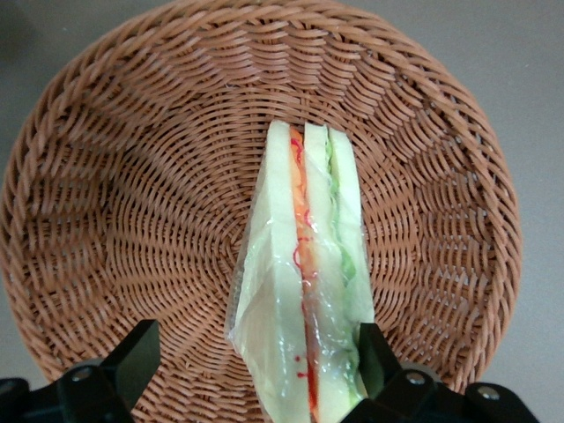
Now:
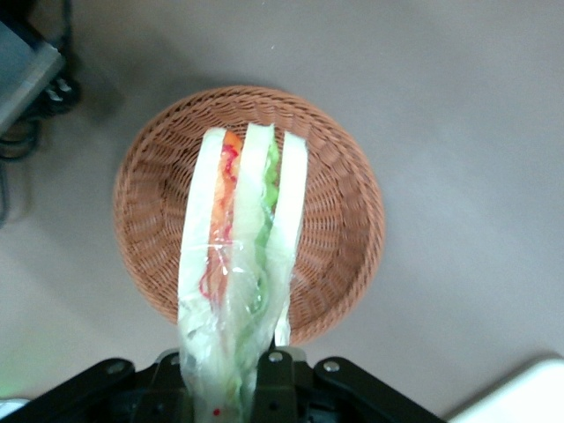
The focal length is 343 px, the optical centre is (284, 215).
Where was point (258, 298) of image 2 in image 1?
moved
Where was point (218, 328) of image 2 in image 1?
moved
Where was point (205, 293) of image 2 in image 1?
moved
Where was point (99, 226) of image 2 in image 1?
out of view
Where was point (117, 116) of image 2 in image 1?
[23, 65]
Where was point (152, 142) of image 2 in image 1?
[78, 101]
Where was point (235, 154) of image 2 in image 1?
moved
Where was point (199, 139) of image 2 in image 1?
[176, 111]
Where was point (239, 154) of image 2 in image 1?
moved
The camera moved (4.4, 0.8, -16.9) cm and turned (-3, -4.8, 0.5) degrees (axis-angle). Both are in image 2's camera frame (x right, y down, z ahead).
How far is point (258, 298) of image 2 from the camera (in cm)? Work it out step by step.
In image 1: it moved, so can't triangulate
Estimated depth: about 12.3 cm
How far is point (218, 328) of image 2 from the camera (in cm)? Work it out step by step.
In image 1: it moved, so can't triangulate
Estimated depth: about 11.4 cm
